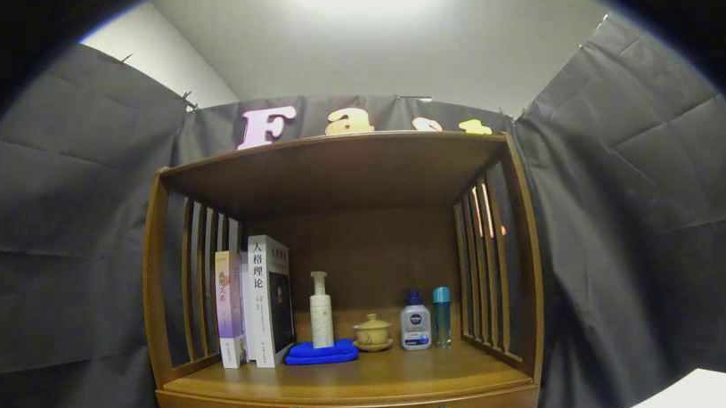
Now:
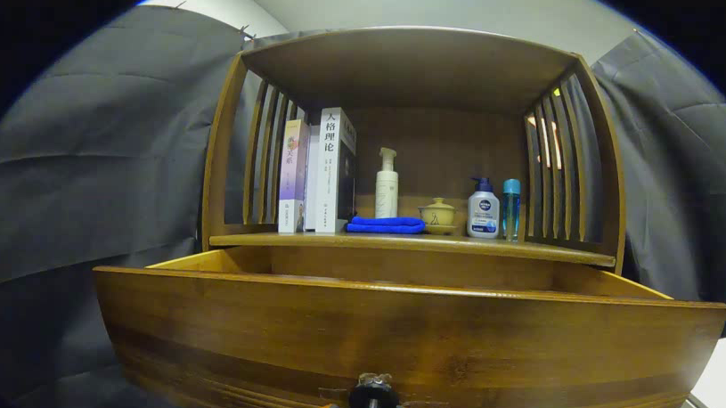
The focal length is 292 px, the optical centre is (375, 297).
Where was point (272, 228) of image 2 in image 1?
[218, 361]
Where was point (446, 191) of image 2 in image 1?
[381, 301]
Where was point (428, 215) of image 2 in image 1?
[362, 335]
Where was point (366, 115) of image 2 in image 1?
[298, 225]
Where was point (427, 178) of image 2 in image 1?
[361, 289]
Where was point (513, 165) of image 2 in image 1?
[444, 262]
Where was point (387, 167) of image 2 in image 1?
[319, 291]
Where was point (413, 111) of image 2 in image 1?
[342, 216]
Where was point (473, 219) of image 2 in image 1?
[406, 334]
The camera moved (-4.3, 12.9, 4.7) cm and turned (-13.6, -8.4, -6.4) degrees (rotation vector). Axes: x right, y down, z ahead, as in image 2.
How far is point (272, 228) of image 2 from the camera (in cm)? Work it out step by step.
In image 1: (218, 361)
Lens distortion: too large to triangulate
Depth ≈ 50.8 cm
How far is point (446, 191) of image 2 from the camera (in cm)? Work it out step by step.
In image 1: (381, 301)
Lens distortion: too large to triangulate
Depth ≈ 60.1 cm
